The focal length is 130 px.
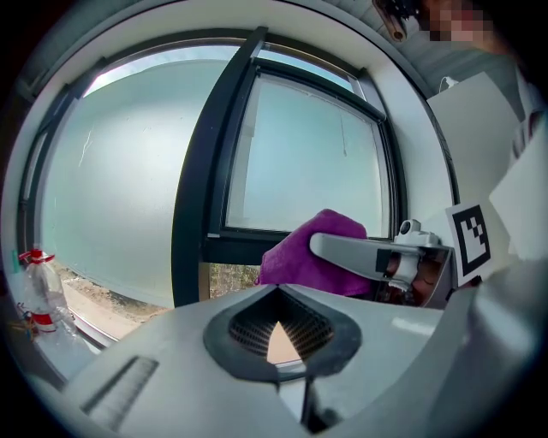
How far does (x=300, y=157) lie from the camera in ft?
1.662

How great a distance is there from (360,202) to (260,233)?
0.522m

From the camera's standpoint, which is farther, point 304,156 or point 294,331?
point 304,156

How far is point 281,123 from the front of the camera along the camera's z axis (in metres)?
0.491

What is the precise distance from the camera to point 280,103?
0.493 metres

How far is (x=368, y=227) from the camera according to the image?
1.941ft

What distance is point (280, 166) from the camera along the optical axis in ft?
1.585

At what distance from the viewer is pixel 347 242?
0.358 ft

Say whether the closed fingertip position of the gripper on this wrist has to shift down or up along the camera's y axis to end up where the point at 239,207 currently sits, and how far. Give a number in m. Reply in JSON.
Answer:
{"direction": "up", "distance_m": 0.094}

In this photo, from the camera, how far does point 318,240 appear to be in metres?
0.139

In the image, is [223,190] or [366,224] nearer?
[223,190]

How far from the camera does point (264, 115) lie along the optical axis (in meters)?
0.471

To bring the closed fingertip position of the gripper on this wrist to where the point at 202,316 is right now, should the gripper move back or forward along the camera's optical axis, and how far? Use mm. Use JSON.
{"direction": "back", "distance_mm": 54}

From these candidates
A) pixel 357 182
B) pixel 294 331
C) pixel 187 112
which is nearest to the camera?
pixel 294 331

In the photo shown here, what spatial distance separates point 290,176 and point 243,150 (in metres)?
0.205

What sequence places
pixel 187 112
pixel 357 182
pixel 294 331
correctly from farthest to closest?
pixel 357 182 > pixel 187 112 > pixel 294 331

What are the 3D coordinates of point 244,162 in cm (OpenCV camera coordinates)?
(-11.2, -20.9, 44.5)

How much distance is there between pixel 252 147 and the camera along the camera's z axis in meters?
0.455

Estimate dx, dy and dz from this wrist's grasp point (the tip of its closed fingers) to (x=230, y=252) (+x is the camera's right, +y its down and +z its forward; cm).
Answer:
(-14.3, 5.0, 26.6)

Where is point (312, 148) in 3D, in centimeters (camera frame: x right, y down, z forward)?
(16.6, -31.7, 52.5)

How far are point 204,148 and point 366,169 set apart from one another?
0.771 m

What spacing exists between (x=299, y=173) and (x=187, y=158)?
1.304ft

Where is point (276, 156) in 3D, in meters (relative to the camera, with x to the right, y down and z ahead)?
(0.004, -0.249, 0.480)

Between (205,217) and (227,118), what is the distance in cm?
32.6

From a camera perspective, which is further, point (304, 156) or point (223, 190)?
point (304, 156)

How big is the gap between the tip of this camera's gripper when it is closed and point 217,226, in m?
0.292

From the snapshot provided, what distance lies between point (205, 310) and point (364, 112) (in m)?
1.069
